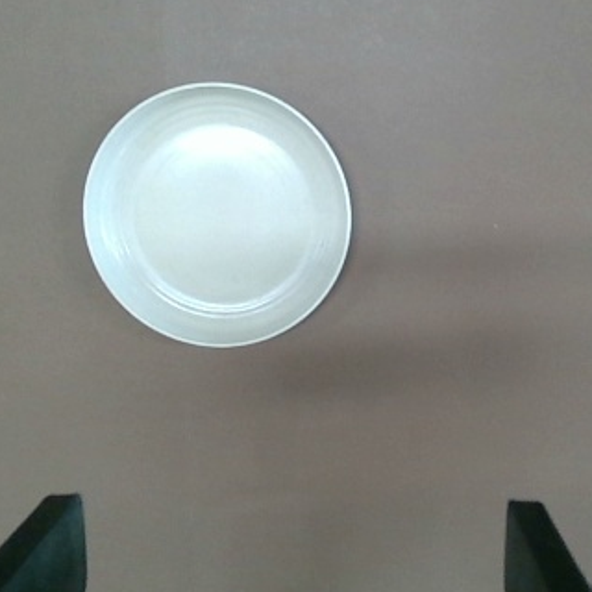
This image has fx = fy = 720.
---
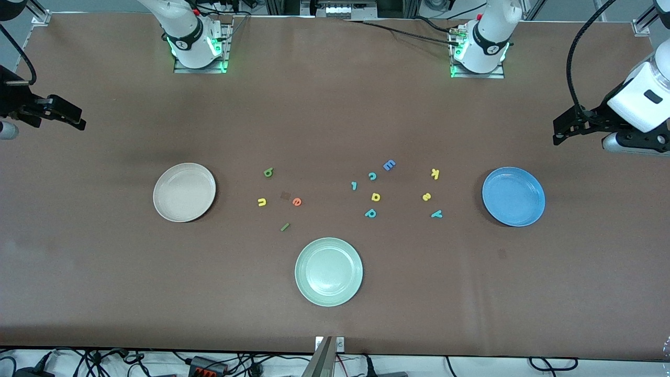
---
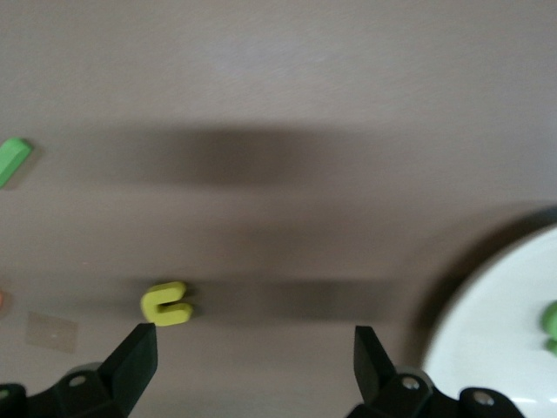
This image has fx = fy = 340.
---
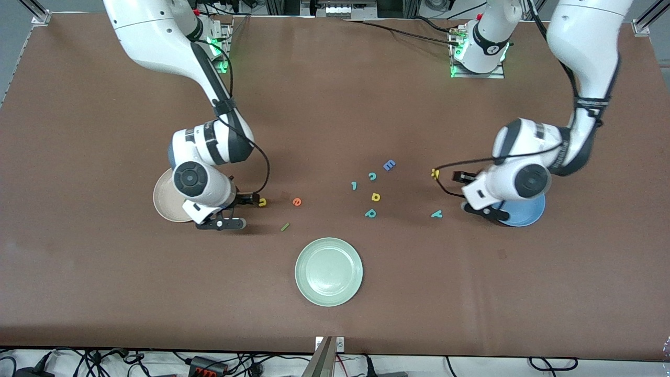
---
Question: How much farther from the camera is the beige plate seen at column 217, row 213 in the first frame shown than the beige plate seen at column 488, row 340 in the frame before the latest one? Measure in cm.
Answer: 35.0 centimetres.

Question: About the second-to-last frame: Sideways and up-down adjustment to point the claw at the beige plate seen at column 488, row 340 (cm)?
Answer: 13.7 centimetres right; 2.3 centimetres down.

